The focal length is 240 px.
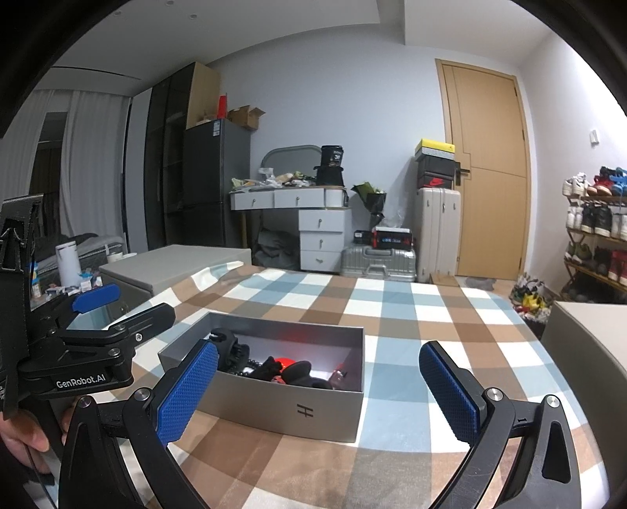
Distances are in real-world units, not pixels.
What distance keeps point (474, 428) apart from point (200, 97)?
9.507ft

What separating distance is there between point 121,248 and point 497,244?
3089 millimetres

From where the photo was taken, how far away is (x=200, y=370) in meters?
0.085

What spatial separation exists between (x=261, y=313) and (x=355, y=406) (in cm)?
28.2

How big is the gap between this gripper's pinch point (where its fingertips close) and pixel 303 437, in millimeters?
113

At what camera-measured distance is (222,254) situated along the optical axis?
654 millimetres

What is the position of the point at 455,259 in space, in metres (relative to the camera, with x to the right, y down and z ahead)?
(0.943, -0.088, 1.490)

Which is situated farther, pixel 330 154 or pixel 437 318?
pixel 330 154

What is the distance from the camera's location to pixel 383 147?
1852 millimetres

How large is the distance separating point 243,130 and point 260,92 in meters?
0.508

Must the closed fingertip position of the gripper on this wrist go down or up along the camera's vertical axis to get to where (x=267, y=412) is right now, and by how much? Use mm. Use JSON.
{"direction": "down", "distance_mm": 75}

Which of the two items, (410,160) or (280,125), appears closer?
(410,160)

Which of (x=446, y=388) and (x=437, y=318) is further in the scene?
(x=437, y=318)

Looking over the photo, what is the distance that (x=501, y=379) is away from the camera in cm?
20.8

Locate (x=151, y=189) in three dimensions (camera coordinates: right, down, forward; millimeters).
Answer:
(-1916, -940, 2148)

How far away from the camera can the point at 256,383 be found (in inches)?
6.25

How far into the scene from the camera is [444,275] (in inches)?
57.82

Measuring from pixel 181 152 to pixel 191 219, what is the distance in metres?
0.768

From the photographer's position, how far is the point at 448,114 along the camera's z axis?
1.593 m

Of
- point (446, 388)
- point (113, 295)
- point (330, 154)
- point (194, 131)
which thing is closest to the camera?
point (446, 388)

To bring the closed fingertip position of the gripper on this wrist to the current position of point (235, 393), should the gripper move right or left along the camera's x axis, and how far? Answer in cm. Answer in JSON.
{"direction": "left", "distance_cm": 6.8}

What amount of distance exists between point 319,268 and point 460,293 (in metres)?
1.400

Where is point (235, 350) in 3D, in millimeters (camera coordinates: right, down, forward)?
(-91, 85, 239)

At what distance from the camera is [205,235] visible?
2.025 metres

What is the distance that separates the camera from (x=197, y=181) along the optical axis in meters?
1.882

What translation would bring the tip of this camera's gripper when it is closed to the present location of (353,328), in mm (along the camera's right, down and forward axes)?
(32, 21, 108)

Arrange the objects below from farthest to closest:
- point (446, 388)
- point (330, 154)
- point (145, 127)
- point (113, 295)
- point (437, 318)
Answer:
point (145, 127) → point (330, 154) → point (437, 318) → point (113, 295) → point (446, 388)
